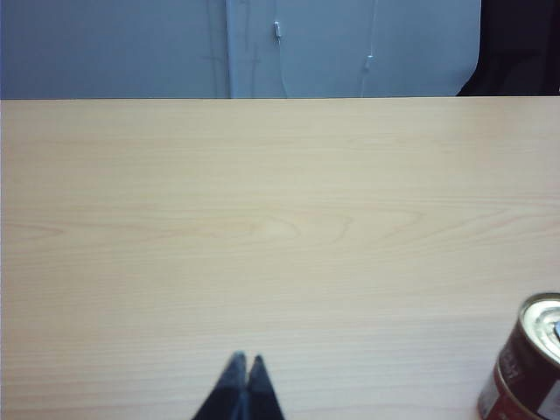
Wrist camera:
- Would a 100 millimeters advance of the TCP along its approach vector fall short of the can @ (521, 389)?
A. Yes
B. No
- B
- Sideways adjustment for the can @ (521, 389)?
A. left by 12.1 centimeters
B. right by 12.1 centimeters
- B
